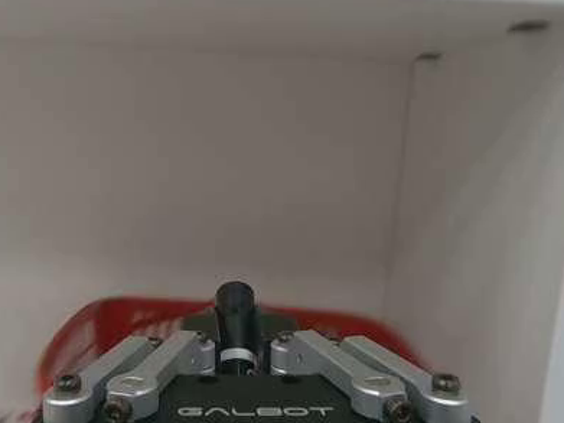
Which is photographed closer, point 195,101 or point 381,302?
point 195,101

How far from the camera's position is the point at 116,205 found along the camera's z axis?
458 mm

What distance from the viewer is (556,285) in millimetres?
253

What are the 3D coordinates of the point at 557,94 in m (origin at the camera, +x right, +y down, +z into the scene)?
(0.119, -0.051, 0.261)

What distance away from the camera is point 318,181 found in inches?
18.63

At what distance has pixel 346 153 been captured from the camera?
47.2cm

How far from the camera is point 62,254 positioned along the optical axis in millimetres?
460

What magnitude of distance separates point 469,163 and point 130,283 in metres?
0.282

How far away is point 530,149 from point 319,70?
0.694ft

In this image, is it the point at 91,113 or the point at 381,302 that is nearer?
the point at 91,113

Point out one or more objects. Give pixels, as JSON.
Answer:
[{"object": "thin dark pen", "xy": [232, 308]}, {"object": "red mesh basket", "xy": [80, 342]}]

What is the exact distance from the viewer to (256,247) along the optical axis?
0.478m

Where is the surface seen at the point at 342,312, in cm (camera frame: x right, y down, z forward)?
(5.0, 8.6, 49.5)

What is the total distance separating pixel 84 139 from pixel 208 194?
4.41 inches

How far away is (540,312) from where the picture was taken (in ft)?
0.866

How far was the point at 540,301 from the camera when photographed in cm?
26.5

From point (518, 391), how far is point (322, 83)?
0.271 metres
